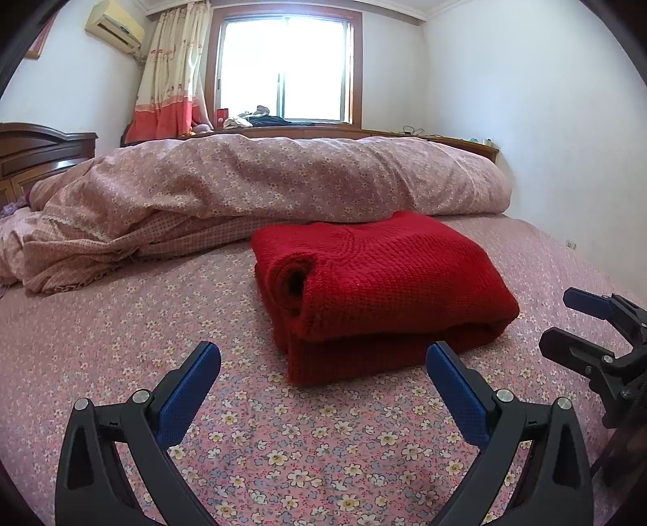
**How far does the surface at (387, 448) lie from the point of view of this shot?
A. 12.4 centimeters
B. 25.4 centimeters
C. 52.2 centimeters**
A. 12.4 centimeters

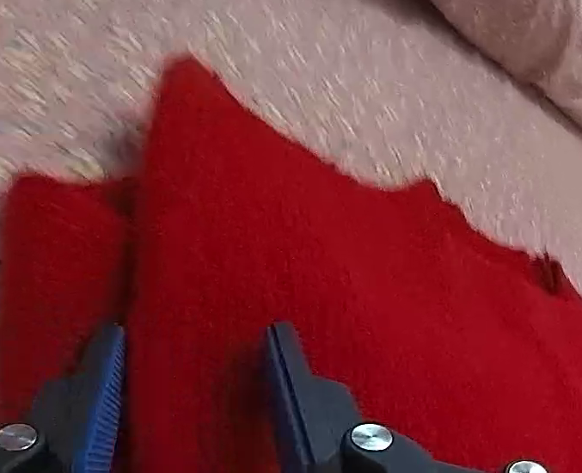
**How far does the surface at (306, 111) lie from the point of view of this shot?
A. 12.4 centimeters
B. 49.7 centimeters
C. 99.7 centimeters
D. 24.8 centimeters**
D. 24.8 centimeters

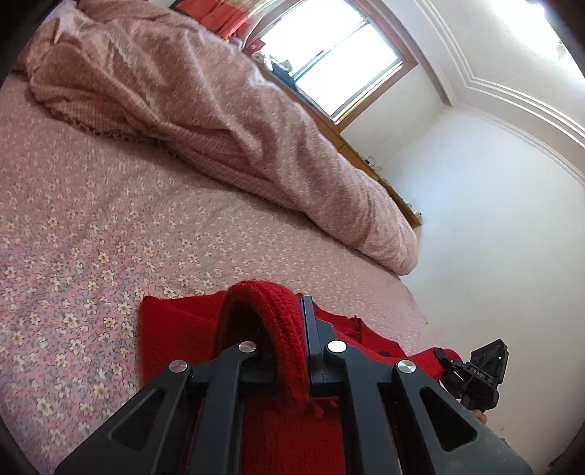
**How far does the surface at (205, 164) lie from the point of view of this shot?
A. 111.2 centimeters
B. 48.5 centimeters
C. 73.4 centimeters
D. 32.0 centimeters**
D. 32.0 centimeters

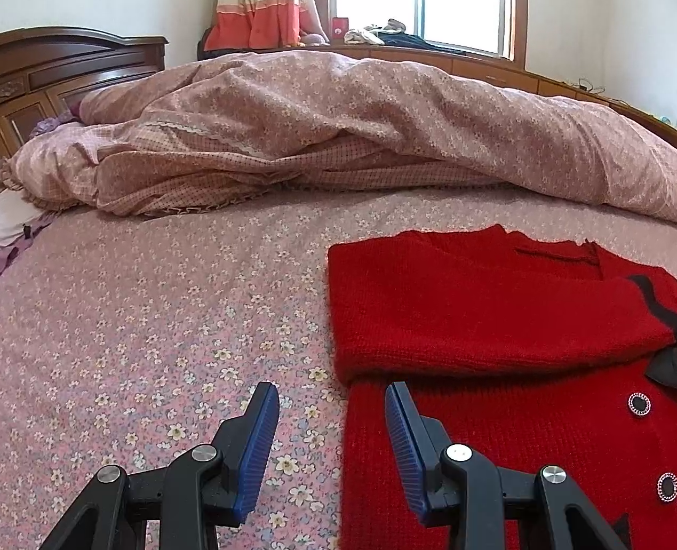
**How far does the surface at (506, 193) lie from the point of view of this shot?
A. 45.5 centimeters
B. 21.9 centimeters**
A. 45.5 centimeters

